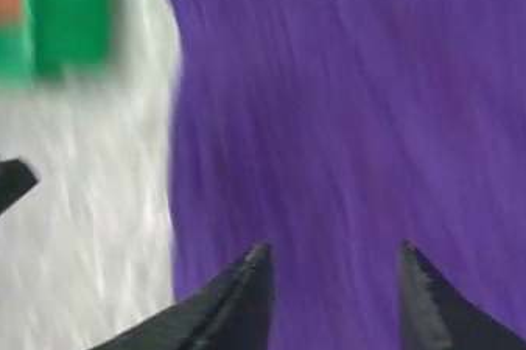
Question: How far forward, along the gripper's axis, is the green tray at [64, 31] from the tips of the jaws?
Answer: 26.5 centimeters.

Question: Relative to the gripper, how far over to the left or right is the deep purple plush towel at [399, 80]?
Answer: Right 2.4 centimeters.

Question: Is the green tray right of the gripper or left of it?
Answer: Left.

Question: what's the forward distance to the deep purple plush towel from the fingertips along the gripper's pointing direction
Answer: 13.5 centimeters.

